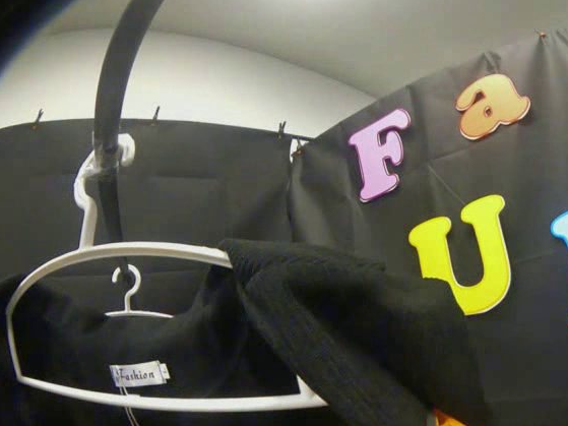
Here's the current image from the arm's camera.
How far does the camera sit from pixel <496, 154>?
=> 67.4 centimeters
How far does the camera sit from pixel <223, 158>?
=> 134.5 centimeters
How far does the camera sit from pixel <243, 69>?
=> 228.0 centimeters
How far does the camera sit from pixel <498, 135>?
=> 68.3 centimeters
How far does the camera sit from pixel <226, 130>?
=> 139.3 centimeters
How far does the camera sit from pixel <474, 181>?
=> 71.0 centimeters
